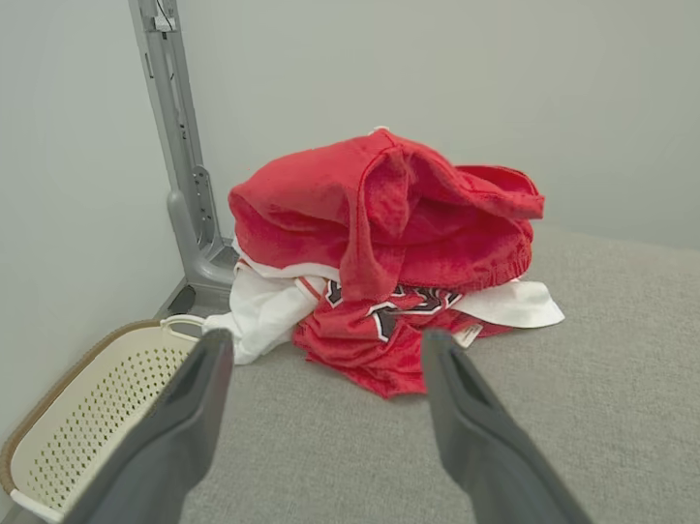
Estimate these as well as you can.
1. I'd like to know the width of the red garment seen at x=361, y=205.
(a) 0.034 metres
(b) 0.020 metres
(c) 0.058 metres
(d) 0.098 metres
(d)
